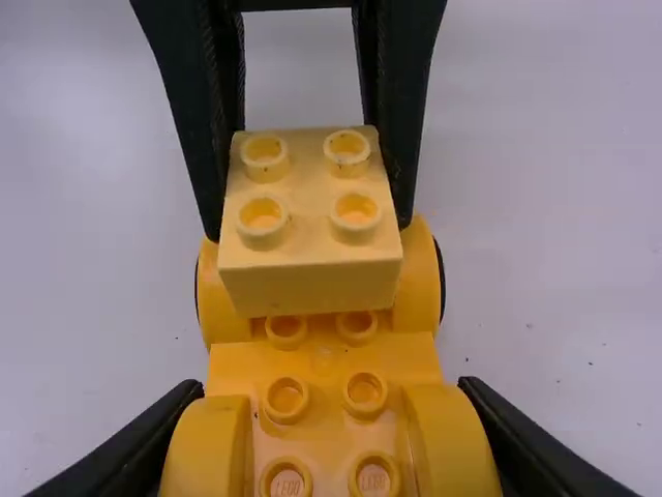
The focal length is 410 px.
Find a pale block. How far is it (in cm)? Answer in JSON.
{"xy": [310, 288], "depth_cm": 7.5}
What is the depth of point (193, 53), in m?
0.072
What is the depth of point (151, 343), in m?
0.116
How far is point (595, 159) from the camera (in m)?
0.164
